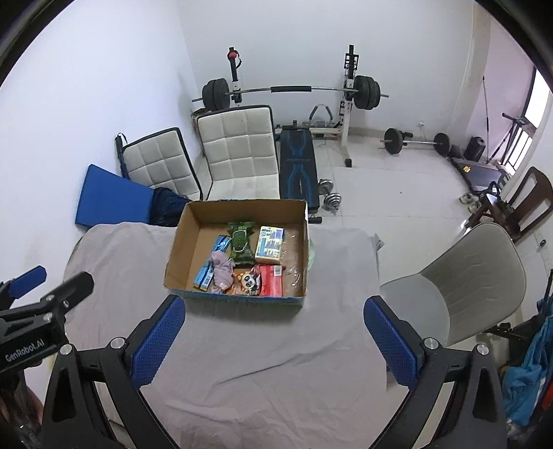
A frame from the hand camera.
Prompt: Along the viewing direction, how far away is pixel column 119, row 110?
Options: 1765 mm | 849 mm
Response: 849 mm

Prompt: Pixel column 306, row 301 or pixel column 192, row 136: which one is nearer the camera?
Options: pixel column 306, row 301 | pixel column 192, row 136
Response: pixel column 306, row 301

Prompt: Identify whichever of pixel column 287, row 55 and pixel column 264, row 318 lies farther from the camera.
Options: pixel column 264, row 318 | pixel column 287, row 55
Response: pixel column 287, row 55

